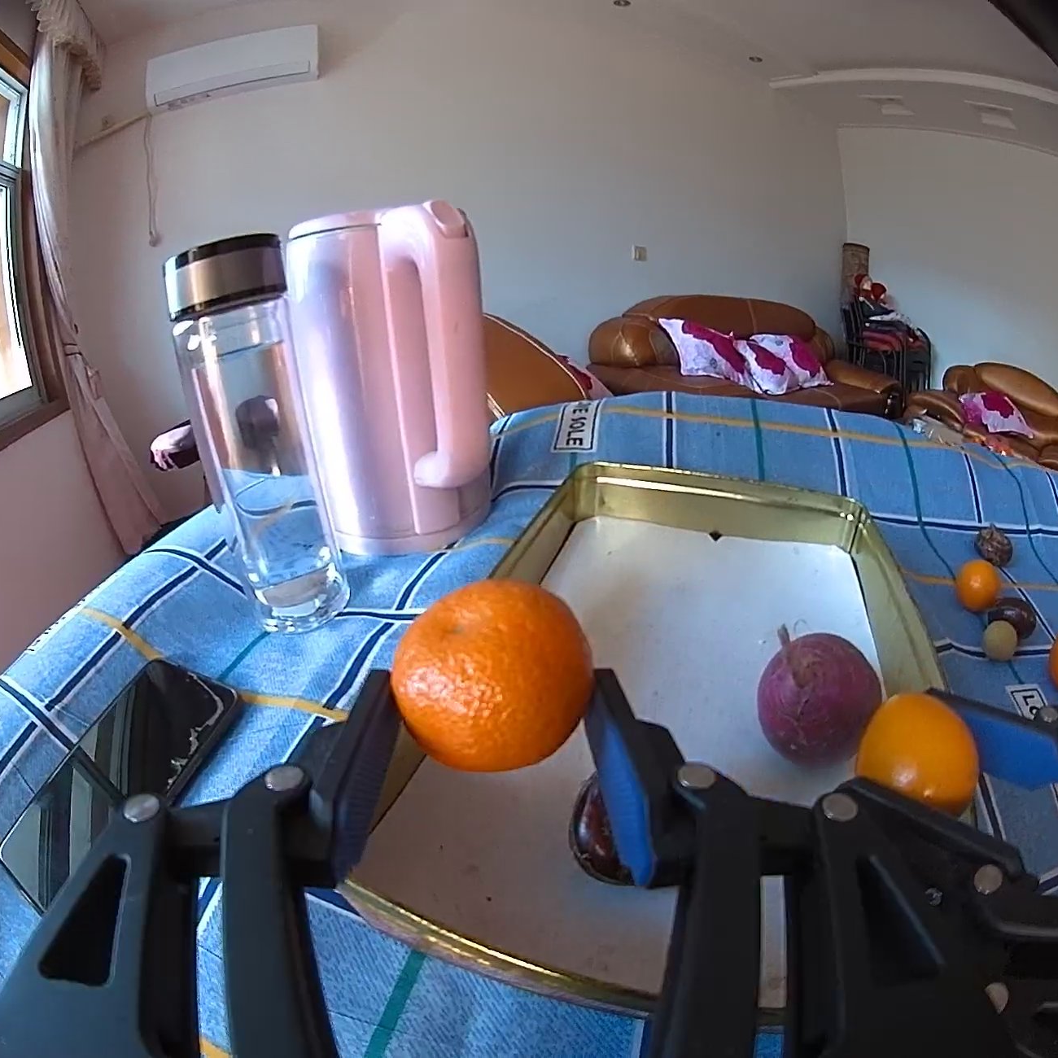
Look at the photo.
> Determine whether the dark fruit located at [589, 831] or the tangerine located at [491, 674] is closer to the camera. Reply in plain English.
Pretty sure it's the tangerine.
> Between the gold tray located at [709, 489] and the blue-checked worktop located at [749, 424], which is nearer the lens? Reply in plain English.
Closer: the gold tray
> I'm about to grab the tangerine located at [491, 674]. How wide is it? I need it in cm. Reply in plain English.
4.4 cm or so.
